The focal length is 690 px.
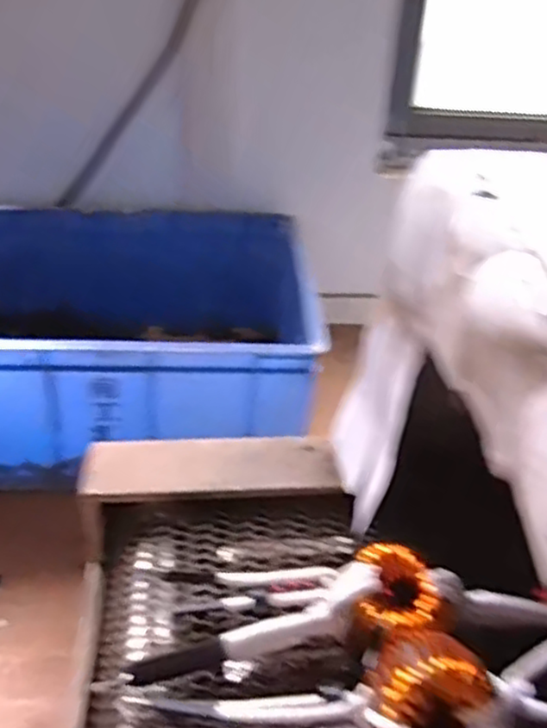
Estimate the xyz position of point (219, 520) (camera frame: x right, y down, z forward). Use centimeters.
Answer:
(-4.8, 14.0, 64.2)

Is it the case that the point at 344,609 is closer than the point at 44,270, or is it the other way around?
the point at 344,609

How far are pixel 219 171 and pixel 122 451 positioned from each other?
0.67 m

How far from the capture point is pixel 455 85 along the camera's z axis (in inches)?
44.88

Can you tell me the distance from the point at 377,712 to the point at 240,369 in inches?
18.31

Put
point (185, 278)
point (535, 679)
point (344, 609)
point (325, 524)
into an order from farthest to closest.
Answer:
1. point (185, 278)
2. point (325, 524)
3. point (344, 609)
4. point (535, 679)

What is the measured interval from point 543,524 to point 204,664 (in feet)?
0.95

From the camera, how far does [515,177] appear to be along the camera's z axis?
44.8 cm

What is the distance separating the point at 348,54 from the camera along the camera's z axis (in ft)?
3.65

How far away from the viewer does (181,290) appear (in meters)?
1.18

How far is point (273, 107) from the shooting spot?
44.69 inches

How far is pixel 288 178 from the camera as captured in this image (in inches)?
48.44

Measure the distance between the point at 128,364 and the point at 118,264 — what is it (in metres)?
0.34

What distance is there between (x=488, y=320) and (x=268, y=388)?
1.735 feet

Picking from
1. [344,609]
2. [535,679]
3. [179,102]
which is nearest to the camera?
[535,679]

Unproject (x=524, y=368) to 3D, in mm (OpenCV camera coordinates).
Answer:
(123, 1, 335)

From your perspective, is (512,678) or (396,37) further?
(396,37)

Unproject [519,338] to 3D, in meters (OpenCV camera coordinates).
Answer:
(0.116, -0.013, 0.323)

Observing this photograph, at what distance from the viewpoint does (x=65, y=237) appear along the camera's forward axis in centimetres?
109.1

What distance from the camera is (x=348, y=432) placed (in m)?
0.66

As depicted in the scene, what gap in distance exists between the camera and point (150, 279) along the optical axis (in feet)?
3.76

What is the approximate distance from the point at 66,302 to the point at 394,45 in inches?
26.98
